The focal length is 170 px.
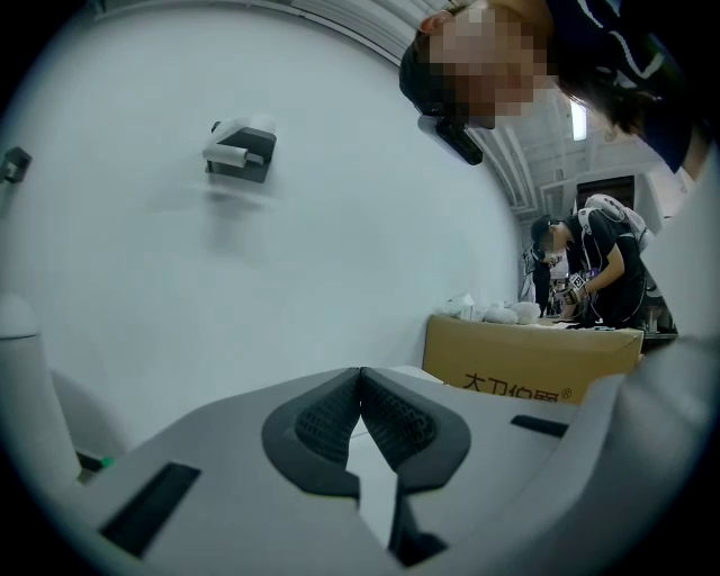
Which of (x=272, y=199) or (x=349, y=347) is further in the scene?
(x=349, y=347)

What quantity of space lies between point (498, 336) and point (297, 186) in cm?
83.6

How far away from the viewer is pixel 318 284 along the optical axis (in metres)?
0.508

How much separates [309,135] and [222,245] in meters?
0.481

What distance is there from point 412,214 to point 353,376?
77.2 centimetres

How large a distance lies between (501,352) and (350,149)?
3.072 ft

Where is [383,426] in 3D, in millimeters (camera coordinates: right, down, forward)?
(12, 78, 77)

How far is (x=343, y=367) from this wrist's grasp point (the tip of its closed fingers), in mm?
498

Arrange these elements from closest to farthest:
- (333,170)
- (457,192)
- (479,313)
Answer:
(333,170) → (479,313) → (457,192)

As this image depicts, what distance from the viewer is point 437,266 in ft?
2.674

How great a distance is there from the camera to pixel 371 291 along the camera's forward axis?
608 mm

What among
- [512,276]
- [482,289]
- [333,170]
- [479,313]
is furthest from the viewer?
[512,276]

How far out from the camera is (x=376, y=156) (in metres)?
0.624

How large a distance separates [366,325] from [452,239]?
0.735m

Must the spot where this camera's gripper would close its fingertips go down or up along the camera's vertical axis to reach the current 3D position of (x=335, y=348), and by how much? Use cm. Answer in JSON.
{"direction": "down", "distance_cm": 15.1}

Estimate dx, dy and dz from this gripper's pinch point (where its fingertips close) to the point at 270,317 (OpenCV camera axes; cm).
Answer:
(-25.8, 3.4, 32.4)

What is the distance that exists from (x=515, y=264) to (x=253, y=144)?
2.931 m

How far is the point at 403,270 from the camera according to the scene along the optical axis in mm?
690

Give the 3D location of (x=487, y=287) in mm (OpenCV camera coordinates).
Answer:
(1038, 11, 1208)

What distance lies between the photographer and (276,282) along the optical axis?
44.4cm

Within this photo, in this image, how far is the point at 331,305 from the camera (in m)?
0.529

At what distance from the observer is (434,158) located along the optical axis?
860 mm

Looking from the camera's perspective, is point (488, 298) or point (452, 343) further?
point (488, 298)

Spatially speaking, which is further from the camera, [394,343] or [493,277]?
[493,277]

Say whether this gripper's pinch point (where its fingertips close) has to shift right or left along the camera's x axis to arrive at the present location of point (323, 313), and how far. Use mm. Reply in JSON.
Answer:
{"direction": "left", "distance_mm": 125}

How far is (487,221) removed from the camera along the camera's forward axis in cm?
126.6

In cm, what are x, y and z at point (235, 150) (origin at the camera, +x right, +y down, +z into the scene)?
(-30.7, -33.4, 29.2)
